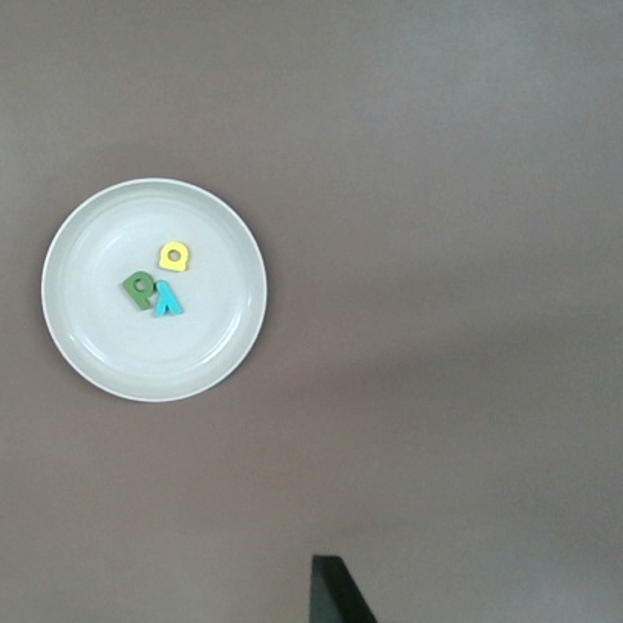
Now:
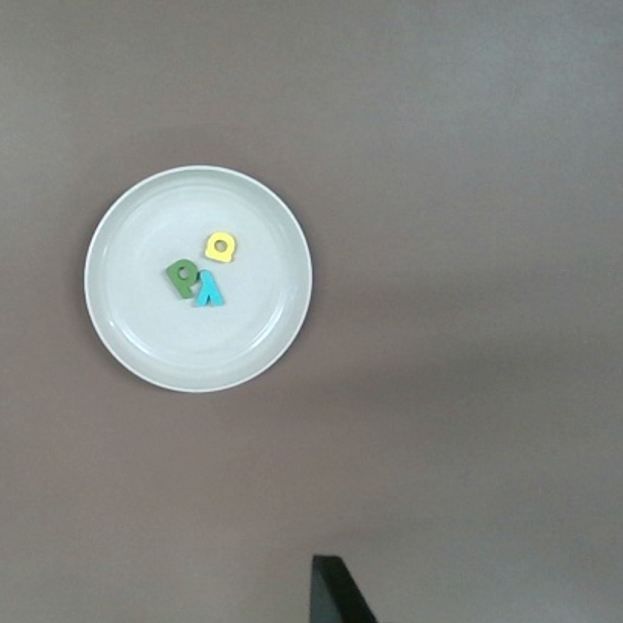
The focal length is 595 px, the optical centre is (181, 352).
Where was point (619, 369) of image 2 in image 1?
[586, 348]
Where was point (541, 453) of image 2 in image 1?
[516, 438]
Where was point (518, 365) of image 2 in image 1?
[483, 351]
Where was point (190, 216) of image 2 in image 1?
[141, 229]
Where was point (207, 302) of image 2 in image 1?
[166, 312]
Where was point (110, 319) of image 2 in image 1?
[72, 335]
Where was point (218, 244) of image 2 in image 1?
[171, 253]
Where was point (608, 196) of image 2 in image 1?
[557, 177]
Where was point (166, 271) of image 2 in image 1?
[122, 284]
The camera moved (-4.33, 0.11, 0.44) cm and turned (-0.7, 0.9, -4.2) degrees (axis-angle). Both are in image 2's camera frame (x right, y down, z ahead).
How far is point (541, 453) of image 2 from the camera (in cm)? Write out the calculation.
In image 1: (516, 438)
Lens distortion: small
Corrected for the turn = (516, 438) rotated by (0.7, -0.9, 4.2) degrees = (496, 454)
Disparity in x = 496 - 541 = -45 px
Pixels from centre = 496 - 181 = 315 px
Depth = (focal length * move right - pixels from centre * move ahead) / disparity = (595 * (-4.33) - 315 * 0.44) / (-45) = (-2576.35 - 138.6) / (-45) = -2714.95 / (-45) = 60.3 cm
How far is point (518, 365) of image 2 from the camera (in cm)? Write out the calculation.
In image 1: (483, 351)
Lens distortion: small
Corrected for the turn = (483, 351) rotated by (0.7, -0.9, 4.2) degrees = (471, 365)
Disparity in x = 471 - 518 = -47 px
Pixels from centre = 471 - 181 = 290 px
Depth = (focal length * move right - pixels from centre * move ahead) / disparity = (595 * (-4.33) - 290 * 0.44) / (-47) = (-2576.35 - 127.6) / (-47) = -2703.95 / (-47) = 57.5 cm
